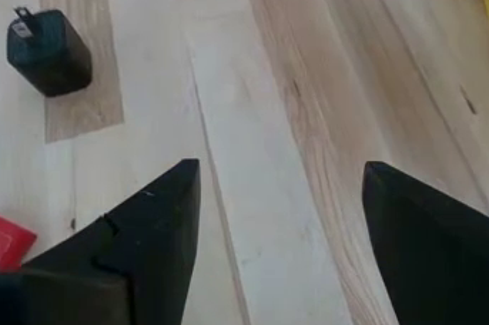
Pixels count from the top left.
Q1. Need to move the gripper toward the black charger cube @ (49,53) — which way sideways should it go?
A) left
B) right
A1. A) left

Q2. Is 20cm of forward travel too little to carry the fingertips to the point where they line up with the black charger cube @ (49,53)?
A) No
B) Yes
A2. A) No

